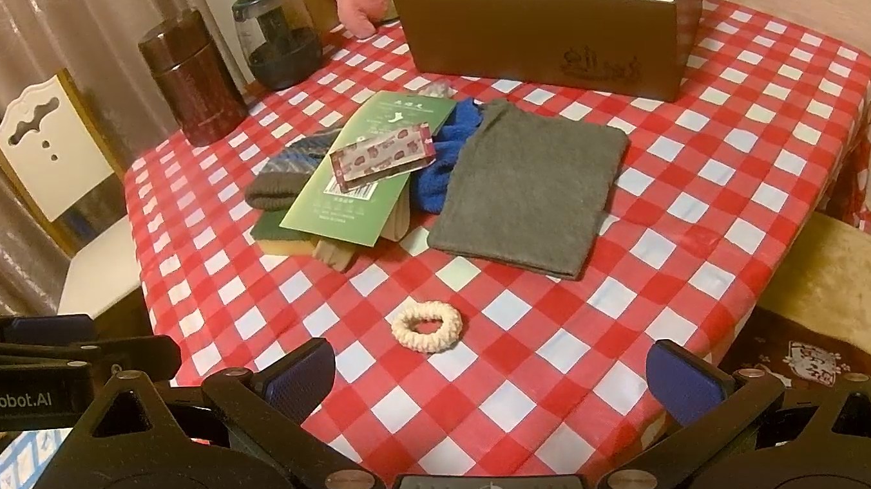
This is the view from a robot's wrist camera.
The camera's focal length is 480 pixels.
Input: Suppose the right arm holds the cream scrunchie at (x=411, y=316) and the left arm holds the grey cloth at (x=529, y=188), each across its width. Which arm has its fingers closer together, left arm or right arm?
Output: right arm
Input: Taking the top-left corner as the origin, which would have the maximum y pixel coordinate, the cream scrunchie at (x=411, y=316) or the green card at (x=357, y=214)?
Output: the cream scrunchie
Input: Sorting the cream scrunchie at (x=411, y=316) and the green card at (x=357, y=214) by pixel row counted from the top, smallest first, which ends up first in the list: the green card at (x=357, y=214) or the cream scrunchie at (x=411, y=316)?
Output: the green card
